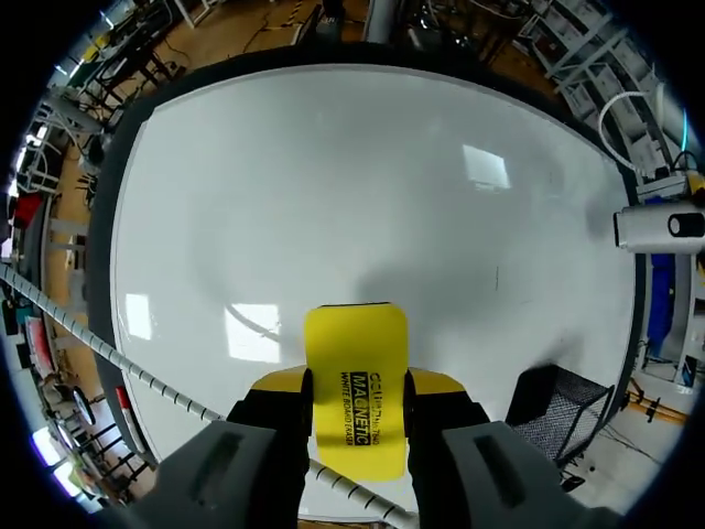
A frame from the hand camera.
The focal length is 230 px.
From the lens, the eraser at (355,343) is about 10.3 centimeters away.
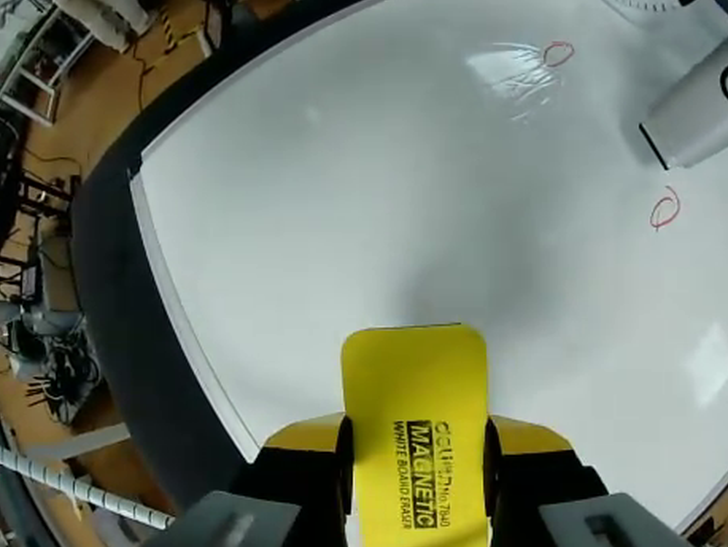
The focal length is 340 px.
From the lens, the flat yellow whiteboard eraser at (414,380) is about 10.0 centimeters away.
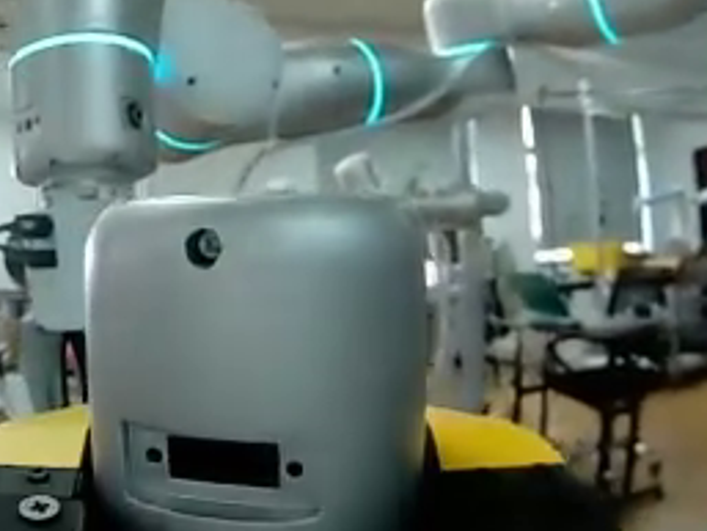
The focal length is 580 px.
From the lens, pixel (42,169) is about 30.6 centimeters away.
